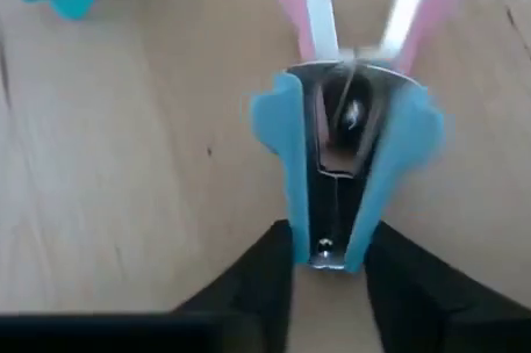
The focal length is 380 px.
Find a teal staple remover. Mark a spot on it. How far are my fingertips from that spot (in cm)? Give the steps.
Where the fingertips would meet: pixel (332, 237), depth ≈ 10.9 cm
Teal staple remover: pixel (347, 120), depth ≈ 8.8 cm
Forward = object depth - fingertip depth = 8.8 - 10.9 = -2.1 cm
Right of the fingertips ≈ 0.2 cm
Down from the fingertips ≈ -3.1 cm
Straight-line distance = sqrt(forward^2 + right^2 + down^2) = sqrt((-2.1)^2 + 0.2^2 + (-3.1)^2) = 3.7 cm
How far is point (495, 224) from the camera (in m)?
0.106
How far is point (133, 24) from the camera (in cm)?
12.5
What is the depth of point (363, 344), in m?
0.106
